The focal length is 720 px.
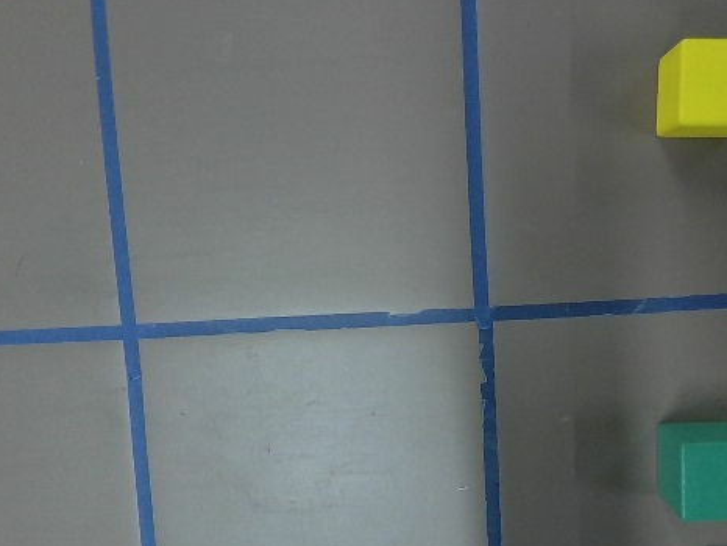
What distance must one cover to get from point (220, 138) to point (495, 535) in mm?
325

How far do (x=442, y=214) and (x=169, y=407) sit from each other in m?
0.227

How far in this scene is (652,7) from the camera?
456 mm

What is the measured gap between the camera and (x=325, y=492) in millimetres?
493

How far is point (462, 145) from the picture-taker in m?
0.472

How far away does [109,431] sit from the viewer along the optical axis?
50.6 cm

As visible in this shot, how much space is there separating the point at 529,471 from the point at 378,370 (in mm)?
124

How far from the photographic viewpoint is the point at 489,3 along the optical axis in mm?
466

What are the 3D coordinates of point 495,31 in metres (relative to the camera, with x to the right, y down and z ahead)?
(0.085, -0.154, 0.466)

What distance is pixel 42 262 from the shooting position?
1.655ft

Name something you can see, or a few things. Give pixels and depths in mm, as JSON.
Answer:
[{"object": "yellow cube", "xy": [715, 88], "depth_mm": 409}]

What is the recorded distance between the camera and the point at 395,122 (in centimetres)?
47.6

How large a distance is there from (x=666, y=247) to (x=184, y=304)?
322mm

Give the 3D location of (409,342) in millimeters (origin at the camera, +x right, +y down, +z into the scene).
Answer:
(31, 47, 482)

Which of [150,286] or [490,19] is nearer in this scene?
[490,19]

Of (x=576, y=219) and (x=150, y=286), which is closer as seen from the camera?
(x=576, y=219)

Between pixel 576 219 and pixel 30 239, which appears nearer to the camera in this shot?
pixel 576 219

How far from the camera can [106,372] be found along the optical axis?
504 millimetres
